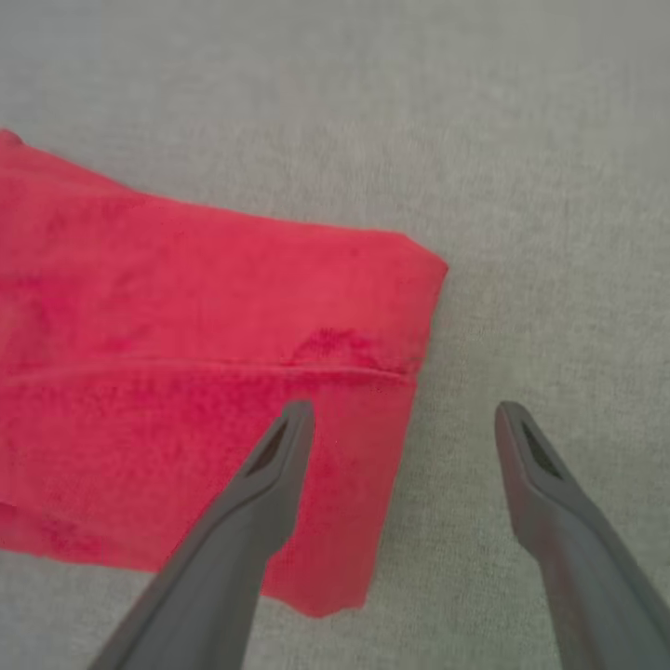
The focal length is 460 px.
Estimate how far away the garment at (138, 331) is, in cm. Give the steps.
Actual size ≈ 13.4 cm
Edges: (101, 563), (160, 198)
Size in the image = √((160 - 101)² + (563 - 198)²) = 370 px
Distance from the camera = focal length · actual size / size in the image = 460 · 13.4 / 370 = 16.7 cm
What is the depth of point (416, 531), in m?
0.169
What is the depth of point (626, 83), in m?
0.237
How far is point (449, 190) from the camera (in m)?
0.208
